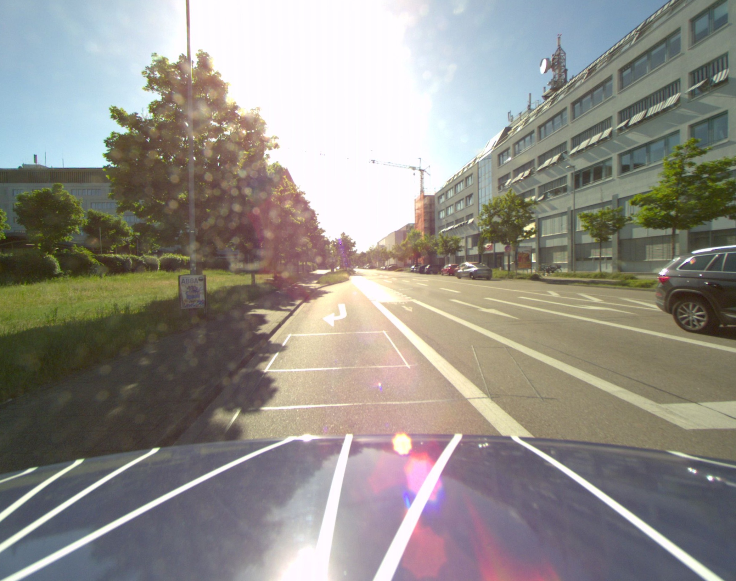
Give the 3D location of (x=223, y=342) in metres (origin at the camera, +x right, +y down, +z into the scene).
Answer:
(-3.00, 1.07, 6.56)

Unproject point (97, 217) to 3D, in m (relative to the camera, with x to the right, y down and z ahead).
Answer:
(-28.04, -7.59, 31.43)

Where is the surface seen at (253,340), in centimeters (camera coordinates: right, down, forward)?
(-248, 107, 687)

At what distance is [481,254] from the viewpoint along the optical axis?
2178 inches

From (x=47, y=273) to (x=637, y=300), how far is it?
115 feet

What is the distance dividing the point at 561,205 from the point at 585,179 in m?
3.12

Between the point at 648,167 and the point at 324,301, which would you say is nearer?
the point at 324,301

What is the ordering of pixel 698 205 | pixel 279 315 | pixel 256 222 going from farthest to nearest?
pixel 698 205, pixel 256 222, pixel 279 315

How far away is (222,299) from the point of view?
1381cm

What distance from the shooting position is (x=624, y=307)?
1099cm

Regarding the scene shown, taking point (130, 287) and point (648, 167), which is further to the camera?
point (648, 167)

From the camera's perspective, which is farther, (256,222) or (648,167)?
(648,167)

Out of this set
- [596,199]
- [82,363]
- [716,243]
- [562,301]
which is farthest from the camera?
[596,199]

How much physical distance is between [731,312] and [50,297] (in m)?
21.0

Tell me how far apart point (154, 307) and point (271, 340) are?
25.4 feet

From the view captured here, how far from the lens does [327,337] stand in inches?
298

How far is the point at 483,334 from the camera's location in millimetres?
7564

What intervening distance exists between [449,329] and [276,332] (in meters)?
4.31

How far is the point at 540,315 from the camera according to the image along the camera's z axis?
9.87m

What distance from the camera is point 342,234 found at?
62.3 m

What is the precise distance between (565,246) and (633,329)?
31.9 metres

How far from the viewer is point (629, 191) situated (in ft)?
89.1

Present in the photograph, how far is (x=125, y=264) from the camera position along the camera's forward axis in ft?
96.8
